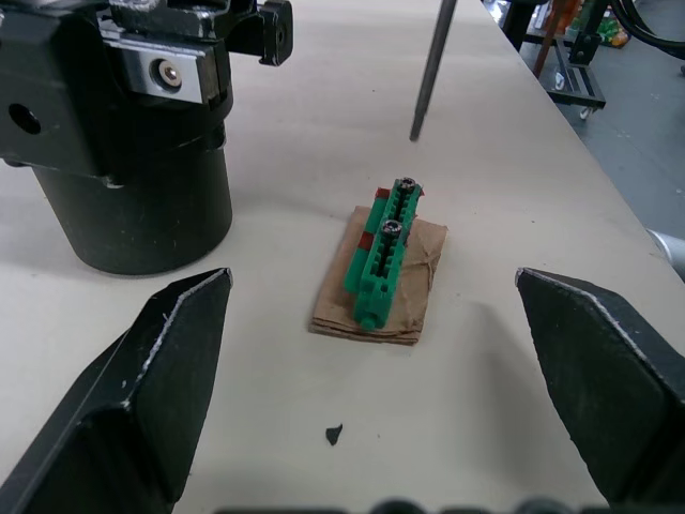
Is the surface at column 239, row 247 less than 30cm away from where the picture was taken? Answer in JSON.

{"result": true}

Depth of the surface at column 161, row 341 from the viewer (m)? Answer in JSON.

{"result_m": 0.067}

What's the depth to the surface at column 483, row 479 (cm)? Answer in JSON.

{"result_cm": 8.3}

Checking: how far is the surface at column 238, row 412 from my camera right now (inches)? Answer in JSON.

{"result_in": 3.5}

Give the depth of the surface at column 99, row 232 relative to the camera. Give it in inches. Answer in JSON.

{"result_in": 4.2}

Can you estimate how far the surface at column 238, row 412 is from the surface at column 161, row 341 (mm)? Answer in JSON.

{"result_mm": 30}

